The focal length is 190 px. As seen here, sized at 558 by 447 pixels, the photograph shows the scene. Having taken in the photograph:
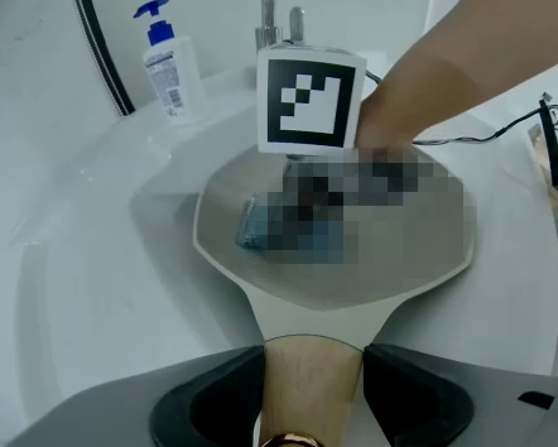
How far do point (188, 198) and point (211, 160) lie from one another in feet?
0.199

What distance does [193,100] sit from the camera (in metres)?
0.232

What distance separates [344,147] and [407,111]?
0.188ft

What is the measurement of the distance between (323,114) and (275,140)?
0.110 ft

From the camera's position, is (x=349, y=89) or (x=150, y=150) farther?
(x=150, y=150)

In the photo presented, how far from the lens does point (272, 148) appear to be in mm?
123

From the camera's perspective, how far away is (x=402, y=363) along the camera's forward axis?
0.046 m

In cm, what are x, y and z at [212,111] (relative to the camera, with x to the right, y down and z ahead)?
(-10.2, -17.0, 27.4)

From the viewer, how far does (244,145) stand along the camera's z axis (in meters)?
0.285

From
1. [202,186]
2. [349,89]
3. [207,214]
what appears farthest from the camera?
[202,186]

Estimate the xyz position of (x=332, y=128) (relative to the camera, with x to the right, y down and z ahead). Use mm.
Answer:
(31, -60, 111)

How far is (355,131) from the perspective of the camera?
111 mm

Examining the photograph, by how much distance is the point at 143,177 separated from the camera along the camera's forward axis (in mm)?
222

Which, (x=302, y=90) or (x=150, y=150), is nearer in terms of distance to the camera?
(x=302, y=90)

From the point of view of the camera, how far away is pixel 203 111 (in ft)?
0.830

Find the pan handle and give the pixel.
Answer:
(308,387)

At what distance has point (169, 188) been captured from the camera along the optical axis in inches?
9.47

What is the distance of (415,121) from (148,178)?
28.1 cm
